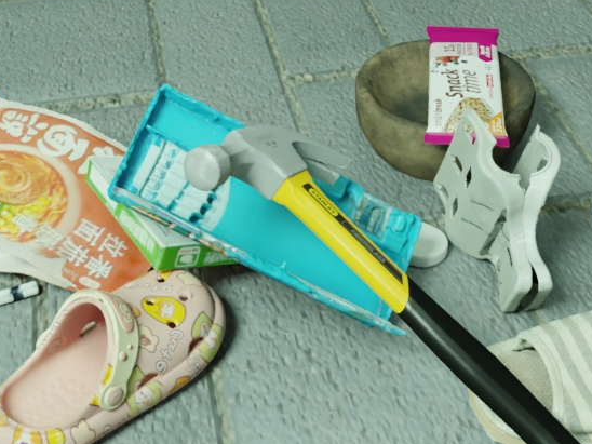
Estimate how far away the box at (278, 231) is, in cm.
70.7
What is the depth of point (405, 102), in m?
0.880
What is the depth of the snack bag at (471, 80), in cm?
87.7
